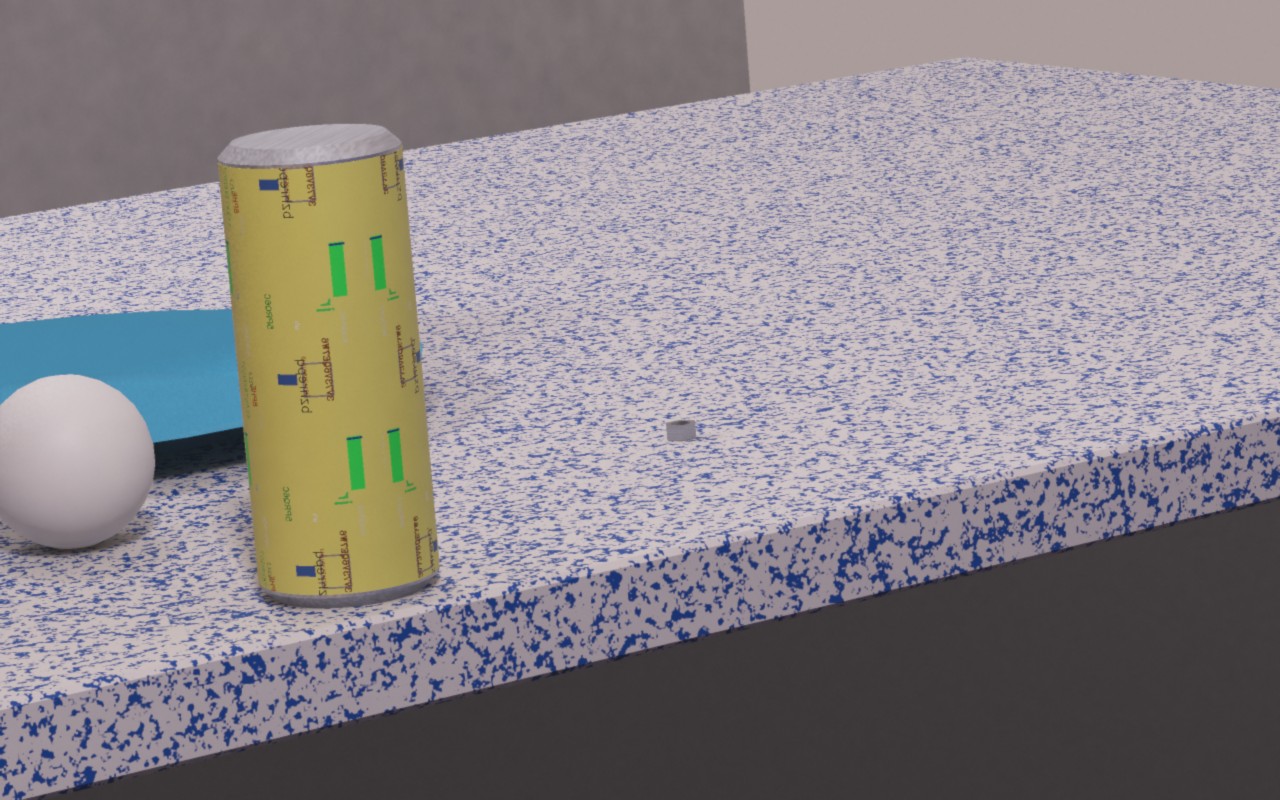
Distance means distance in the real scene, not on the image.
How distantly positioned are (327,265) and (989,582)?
3939mm

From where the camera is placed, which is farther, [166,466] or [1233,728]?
[1233,728]

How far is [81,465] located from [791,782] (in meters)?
3.113

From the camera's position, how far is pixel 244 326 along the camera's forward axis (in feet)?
4.283

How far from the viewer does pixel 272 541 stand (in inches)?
51.77

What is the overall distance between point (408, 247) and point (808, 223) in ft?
2.034

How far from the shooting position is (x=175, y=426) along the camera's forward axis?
1.574 m

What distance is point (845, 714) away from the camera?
469.2cm

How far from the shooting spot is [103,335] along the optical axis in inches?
67.47

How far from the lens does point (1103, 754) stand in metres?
4.475

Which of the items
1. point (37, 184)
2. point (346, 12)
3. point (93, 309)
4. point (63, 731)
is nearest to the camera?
point (63, 731)

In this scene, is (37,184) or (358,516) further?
(37,184)

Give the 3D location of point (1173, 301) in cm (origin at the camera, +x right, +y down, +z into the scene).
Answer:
(19.6, -3.6, 167.8)

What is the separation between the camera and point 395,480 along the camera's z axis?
130.9cm

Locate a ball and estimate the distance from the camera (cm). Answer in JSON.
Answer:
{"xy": [72, 461], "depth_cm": 138.9}

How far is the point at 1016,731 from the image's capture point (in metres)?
4.580

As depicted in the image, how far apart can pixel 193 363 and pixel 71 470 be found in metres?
0.292

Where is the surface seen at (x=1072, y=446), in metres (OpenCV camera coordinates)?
(0.137, 0.015, 1.449)
